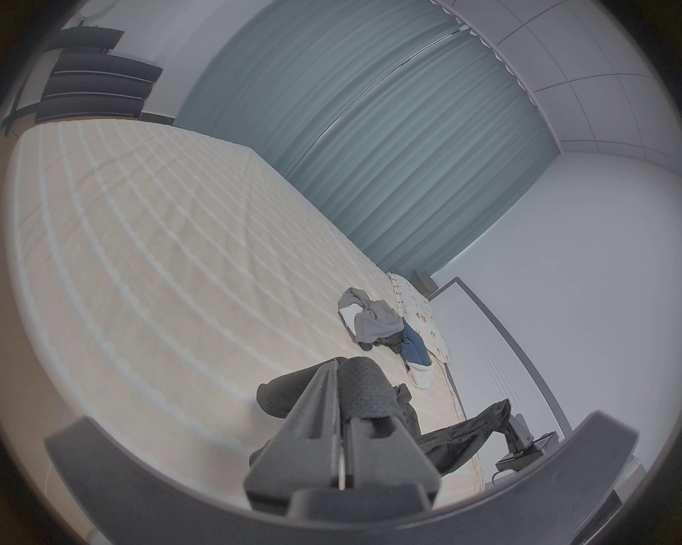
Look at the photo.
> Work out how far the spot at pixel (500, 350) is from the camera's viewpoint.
about 0.8 m
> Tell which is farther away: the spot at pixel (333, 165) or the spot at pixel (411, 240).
the spot at pixel (411, 240)
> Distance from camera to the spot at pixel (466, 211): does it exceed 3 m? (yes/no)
no
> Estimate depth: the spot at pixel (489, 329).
about 0.9 m
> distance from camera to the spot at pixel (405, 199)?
about 1.5 m
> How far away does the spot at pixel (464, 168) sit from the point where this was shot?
about 1.3 m
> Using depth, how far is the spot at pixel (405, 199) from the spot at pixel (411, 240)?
about 0.4 m
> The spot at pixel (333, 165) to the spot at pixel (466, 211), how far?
about 1.3 m
